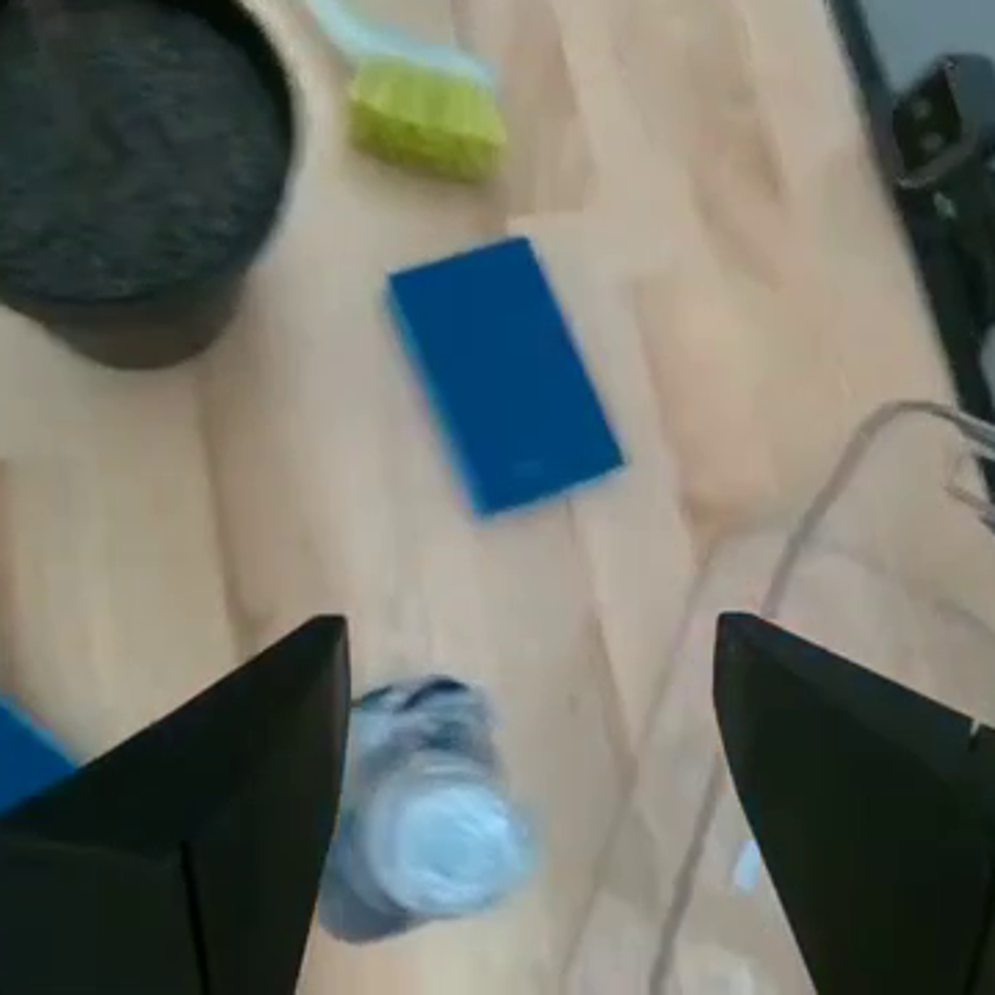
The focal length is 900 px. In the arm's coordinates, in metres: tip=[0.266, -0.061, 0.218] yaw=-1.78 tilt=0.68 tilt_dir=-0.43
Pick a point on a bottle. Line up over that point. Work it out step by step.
Bottle: pixel (435, 847)
Going straight down, the gripper lands at: (380, 749)
Offset right in the picture: about -0.003 m
Offset up in the picture: about -0.024 m
Picture right, in the arm's axes = (cos(yaw), sin(yaw)) = (cos(-1.78), sin(-1.78)) = (-0.208, -0.978)
Picture up, in the arm's axes = (-sin(yaw), cos(yaw)) = (0.978, -0.208)
Move = offset right * picture right + offset up * picture up = -0.003 * (-0.208, -0.978) + (-0.024) * (0.978, -0.208) = (-0.023, 0.008) m
Goal = tip + move = (0.266, -0.061) + (-0.023, 0.008) = (0.243, -0.053) m
Length of the move = sqrt((-0.023)^2 + 0.008^2) = 0.024 m
Lined up before the move (within 0.02 m)? 0.024 >= 0.02, so no
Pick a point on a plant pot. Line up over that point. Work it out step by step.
Plant pot: pixel (134, 294)
Going straight down, the gripper lands at: (380, 749)
Offset right in the picture: about -0.082 m
Offset up in the picture: about 0.121 m
Picture right, in the arm's axes = (cos(yaw), sin(yaw)) = (cos(-1.78), sin(-1.78)) = (-0.208, -0.978)
Picture up, in the arm's axes = (-sin(yaw), cos(yaw)) = (0.978, -0.208)
Move = offset right * picture right + offset up * picture up = -0.082 * (-0.208, -0.978) + 0.121 * (0.978, -0.208) = (0.135, 0.055) m
Goal = tip + move = (0.266, -0.061) + (0.135, 0.055) = (0.401, -0.006) m
Length of the move = sqrt(0.135^2 + 0.055^2) = 0.146 m
Lined up before the move (within 0.02 m)? 0.146 >= 0.02, so no
